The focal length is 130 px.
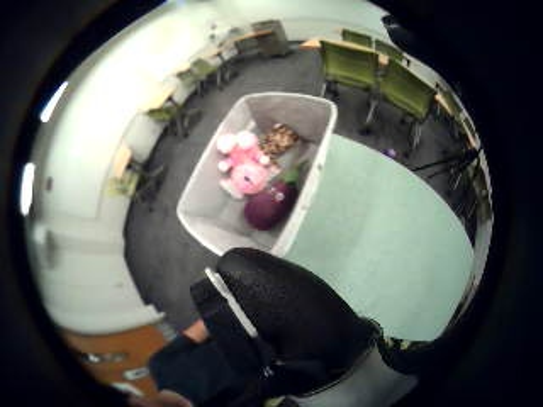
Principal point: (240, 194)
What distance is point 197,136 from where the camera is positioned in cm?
169.3

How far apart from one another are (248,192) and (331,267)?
0.312 m

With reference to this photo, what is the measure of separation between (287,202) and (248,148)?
0.189 metres

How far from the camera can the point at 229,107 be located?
1.625 metres

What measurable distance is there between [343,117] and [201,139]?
5.573ft

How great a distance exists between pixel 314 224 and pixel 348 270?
158mm

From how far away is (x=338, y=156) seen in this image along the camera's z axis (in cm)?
32.8

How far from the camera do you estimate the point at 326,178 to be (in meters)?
0.328

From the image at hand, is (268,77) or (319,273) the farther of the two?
(268,77)

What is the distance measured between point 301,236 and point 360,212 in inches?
6.98

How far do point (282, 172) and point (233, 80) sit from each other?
8.033 ft

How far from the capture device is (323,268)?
0.272 m

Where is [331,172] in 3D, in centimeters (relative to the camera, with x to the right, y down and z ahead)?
(25.9, -6.5, 32.7)

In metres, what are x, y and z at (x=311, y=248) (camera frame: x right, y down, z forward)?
(0.181, 0.139, 0.300)

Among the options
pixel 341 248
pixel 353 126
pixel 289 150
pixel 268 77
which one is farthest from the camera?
pixel 268 77

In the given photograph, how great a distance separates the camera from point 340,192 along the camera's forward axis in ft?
1.000

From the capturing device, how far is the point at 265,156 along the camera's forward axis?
380mm

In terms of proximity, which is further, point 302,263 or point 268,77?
point 268,77

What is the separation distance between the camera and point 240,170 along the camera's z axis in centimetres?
37.2

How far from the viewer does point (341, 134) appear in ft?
3.128

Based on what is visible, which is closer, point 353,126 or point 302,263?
point 302,263

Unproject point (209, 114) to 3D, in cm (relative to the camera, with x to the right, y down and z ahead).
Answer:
(-47.1, -120.3, 174.6)

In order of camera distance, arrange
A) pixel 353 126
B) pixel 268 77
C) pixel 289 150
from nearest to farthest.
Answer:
pixel 289 150
pixel 353 126
pixel 268 77
